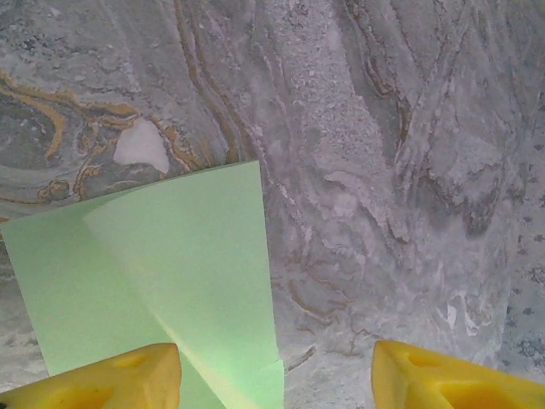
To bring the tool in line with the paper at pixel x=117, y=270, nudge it left.
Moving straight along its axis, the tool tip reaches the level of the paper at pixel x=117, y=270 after 4.8 cm.
